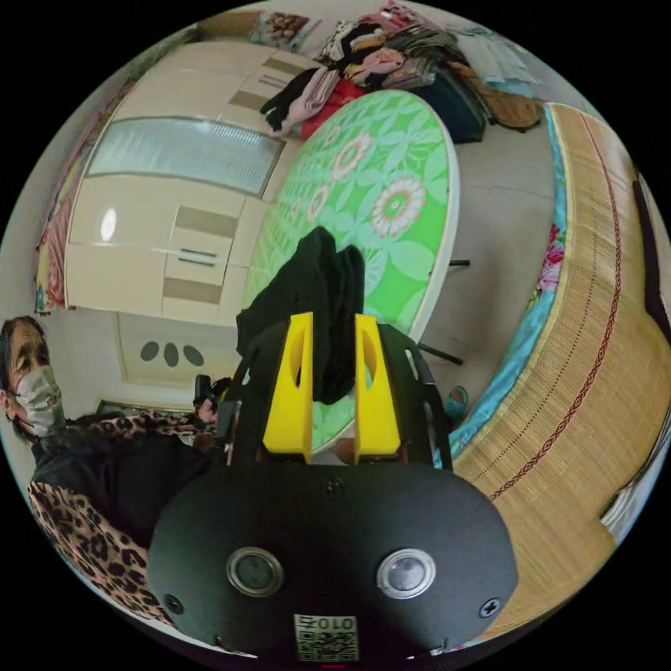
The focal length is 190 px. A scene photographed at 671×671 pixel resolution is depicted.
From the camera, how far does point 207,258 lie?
1.025 metres

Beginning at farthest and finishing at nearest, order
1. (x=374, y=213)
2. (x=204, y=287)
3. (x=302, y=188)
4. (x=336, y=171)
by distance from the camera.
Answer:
(x=204, y=287) > (x=302, y=188) > (x=336, y=171) > (x=374, y=213)

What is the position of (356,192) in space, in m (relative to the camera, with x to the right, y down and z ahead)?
(0.027, -0.205, 0.220)

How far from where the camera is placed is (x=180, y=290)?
1.034 metres

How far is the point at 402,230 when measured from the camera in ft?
0.506

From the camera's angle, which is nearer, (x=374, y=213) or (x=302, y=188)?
(x=374, y=213)

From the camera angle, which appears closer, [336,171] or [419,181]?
[419,181]

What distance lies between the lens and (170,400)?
195.2 centimetres

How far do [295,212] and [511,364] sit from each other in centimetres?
58.9

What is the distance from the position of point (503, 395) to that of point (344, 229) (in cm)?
37.3

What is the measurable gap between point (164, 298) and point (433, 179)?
1541 millimetres

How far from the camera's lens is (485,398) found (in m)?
0.291

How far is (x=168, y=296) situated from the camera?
100.6cm

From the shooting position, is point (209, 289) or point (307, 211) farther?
point (209, 289)

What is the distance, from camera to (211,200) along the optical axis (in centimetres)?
84.7

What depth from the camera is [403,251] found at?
152mm

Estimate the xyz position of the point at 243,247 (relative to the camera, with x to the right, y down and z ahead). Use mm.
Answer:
(-608, -614, 1099)

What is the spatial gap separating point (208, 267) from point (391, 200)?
1.306 m

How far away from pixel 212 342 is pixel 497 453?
2552 mm

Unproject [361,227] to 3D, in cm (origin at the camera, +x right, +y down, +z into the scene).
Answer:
(2.8, -13.5, 20.6)

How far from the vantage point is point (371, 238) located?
189 millimetres

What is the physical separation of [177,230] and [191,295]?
445mm

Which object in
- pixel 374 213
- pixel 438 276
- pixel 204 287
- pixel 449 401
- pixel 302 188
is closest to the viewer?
pixel 438 276
